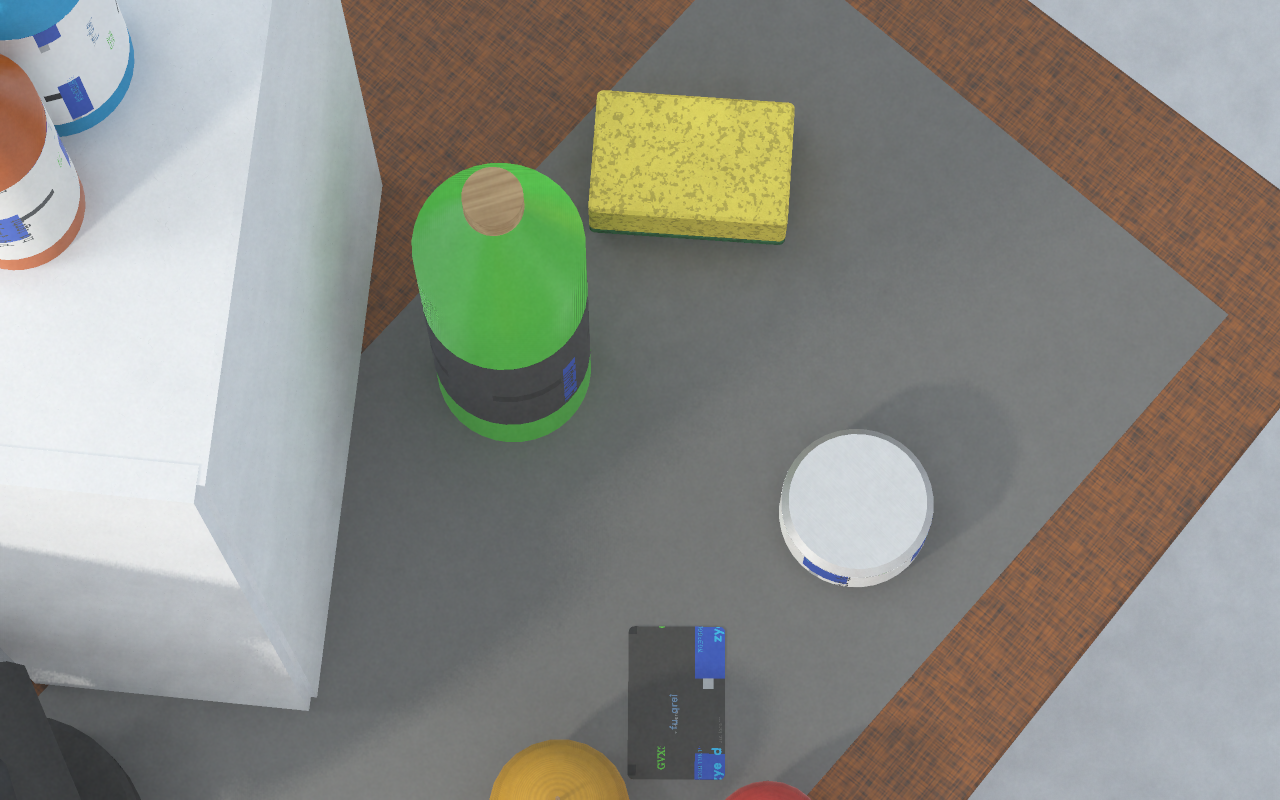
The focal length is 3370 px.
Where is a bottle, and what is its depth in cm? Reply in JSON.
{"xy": [505, 299], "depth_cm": 167.3}
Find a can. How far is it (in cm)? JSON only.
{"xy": [856, 508], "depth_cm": 186.8}
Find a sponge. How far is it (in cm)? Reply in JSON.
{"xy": [691, 167], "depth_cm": 191.3}
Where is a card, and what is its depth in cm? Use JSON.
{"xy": [676, 703], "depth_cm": 187.4}
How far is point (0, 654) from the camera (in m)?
1.800
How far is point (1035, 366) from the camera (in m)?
1.925
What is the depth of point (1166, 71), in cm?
264.4
